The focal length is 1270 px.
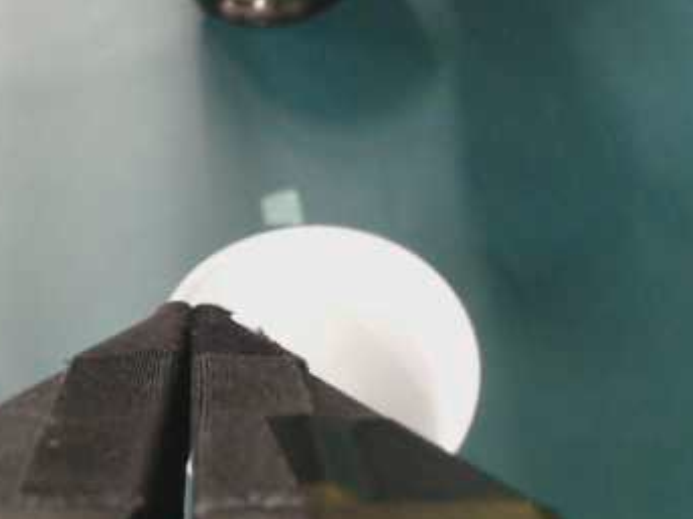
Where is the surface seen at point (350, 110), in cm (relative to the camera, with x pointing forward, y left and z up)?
(43.5, -0.1, 5.1)

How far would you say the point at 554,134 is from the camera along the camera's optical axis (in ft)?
1.381

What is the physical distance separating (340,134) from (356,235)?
0.382 ft

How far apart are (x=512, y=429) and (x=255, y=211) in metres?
0.113

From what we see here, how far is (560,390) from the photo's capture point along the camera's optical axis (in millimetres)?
369

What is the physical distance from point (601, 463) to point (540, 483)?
0.059 feet

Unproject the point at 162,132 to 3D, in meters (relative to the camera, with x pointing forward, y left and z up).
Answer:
(0.438, 0.063, 0.044)

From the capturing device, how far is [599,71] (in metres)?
0.434

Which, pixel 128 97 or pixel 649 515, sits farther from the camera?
pixel 128 97

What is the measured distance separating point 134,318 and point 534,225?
0.128 meters

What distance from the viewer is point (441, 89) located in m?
0.436

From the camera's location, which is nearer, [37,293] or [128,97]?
[37,293]

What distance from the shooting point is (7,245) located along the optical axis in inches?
16.41

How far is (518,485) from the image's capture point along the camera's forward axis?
1.161ft

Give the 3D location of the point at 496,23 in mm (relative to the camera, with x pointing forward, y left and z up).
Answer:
(451, -52, 82)

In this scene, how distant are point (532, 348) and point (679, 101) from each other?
0.105 m

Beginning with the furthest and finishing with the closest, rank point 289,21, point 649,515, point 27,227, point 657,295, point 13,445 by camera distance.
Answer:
point 289,21, point 27,227, point 657,295, point 649,515, point 13,445

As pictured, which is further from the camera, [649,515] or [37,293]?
[37,293]

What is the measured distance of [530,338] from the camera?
14.96 inches

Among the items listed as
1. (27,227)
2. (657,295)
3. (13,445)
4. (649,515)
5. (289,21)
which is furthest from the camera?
(289,21)

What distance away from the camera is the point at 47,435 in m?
0.082

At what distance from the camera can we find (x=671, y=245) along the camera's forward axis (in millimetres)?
394

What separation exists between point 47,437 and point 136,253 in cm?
33.3
